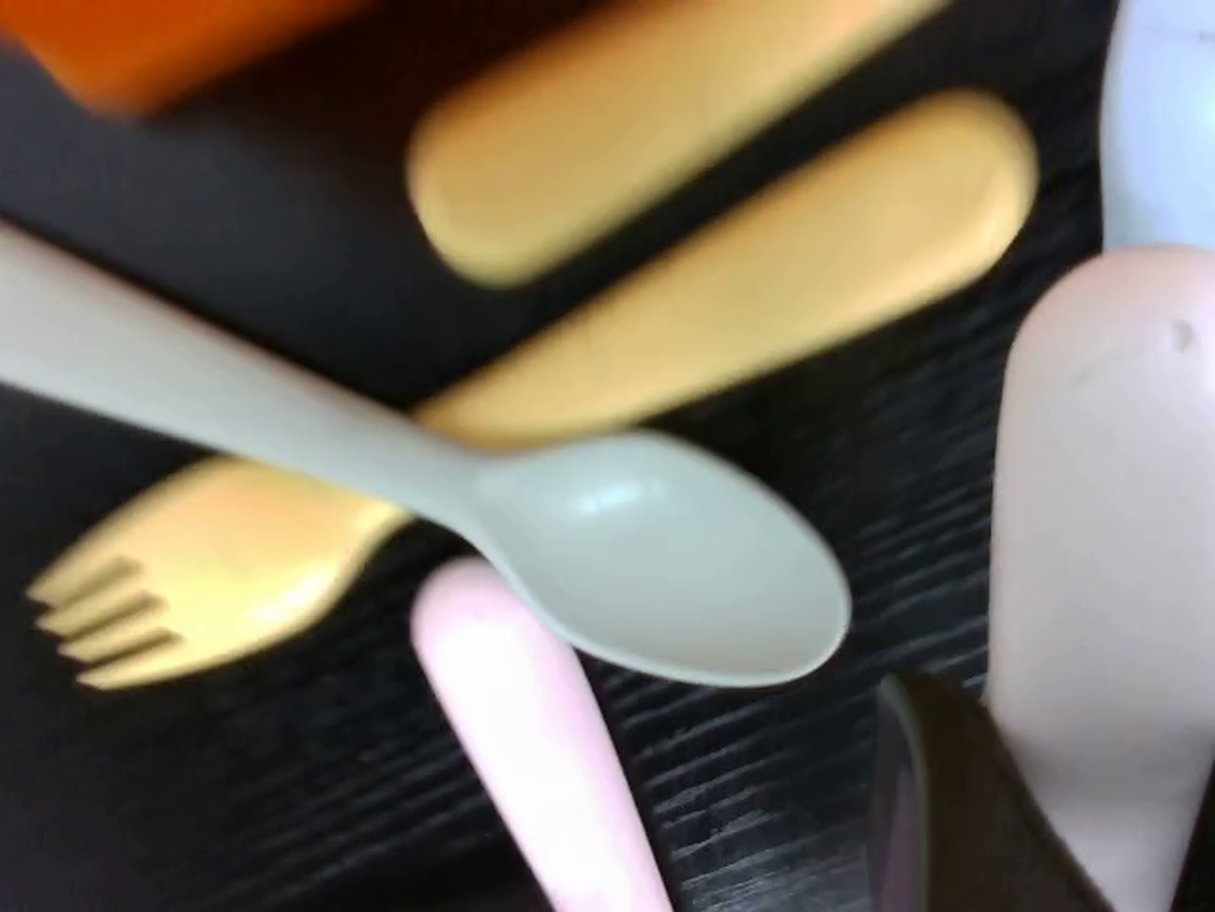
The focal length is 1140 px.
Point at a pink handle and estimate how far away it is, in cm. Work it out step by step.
Location: (513, 688)
Edges: (481, 776), (600, 717)
Size in the image = sqrt((600 - 481)^2 + (776 - 717)^2) = 133 px
Actual size: about 2.1 cm
Depth = focal length * actual size / size in the image = 1140 * 2.1 / 133 = 18.0 cm
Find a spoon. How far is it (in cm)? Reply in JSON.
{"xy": [652, 551], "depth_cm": 17.4}
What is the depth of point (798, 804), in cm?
18.3
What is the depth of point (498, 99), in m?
0.169
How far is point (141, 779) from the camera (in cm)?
19.2
